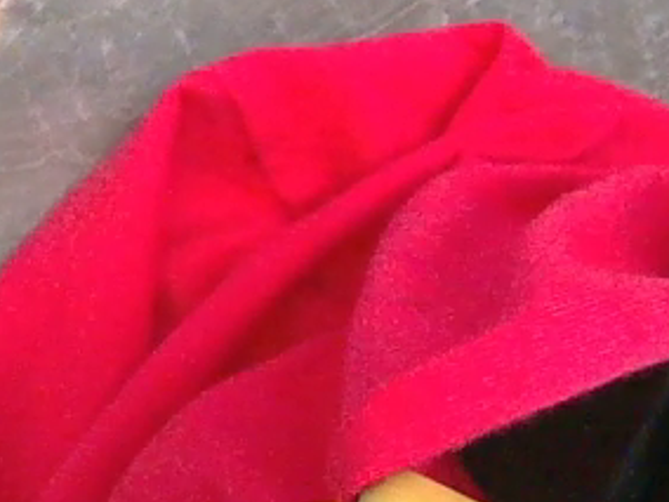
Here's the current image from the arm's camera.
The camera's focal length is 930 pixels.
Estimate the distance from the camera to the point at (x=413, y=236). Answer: 21.1 cm
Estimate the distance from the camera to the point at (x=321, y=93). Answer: 23.8 cm
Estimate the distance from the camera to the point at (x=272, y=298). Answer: 21.8 cm
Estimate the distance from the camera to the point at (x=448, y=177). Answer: 23.2 cm
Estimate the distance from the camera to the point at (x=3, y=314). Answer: 20.3 cm
